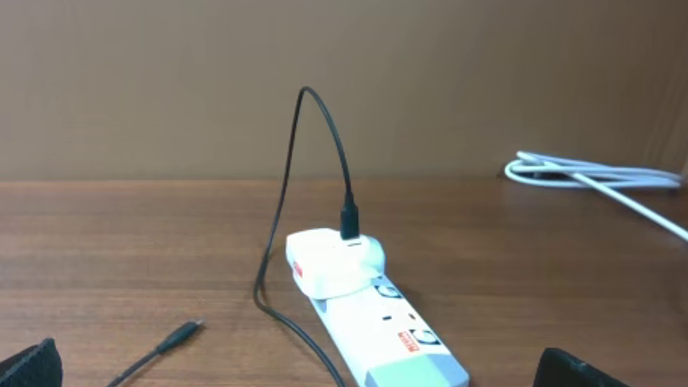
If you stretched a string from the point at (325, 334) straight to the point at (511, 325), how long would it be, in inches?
5.8 in

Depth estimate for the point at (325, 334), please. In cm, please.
37.4 cm

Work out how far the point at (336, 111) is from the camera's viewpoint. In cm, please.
61.2 cm

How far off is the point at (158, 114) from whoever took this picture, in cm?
58.3 cm

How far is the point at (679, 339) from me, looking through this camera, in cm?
40.0 cm

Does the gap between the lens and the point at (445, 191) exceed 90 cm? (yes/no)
No

